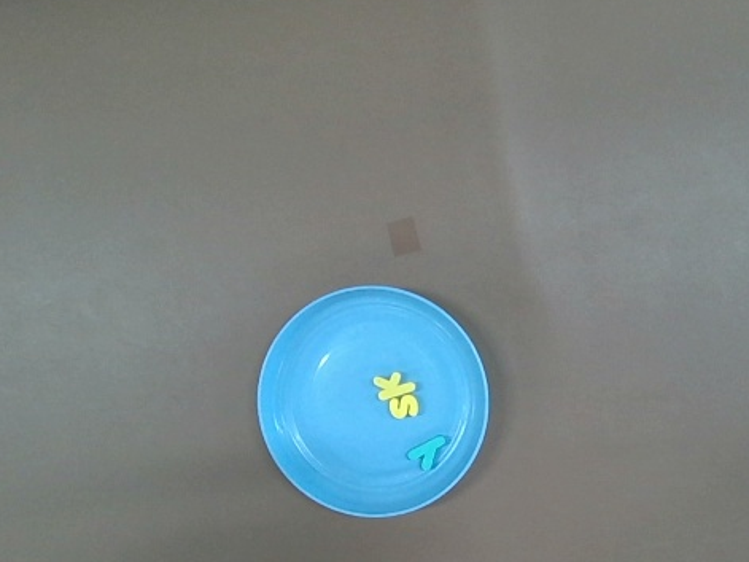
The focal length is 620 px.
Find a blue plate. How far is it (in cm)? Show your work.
Pixel: (357, 457)
Edges: (258, 401), (488, 401)
Apparent span = 488 - 258 = 230 px
Actual span ≈ 19.8 cm
Depth = focal length * actual span / apparent span = 620 * 19.8 / 230 = 53.4 cm
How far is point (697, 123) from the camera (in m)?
0.516
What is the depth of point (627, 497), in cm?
53.8
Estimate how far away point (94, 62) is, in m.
0.548
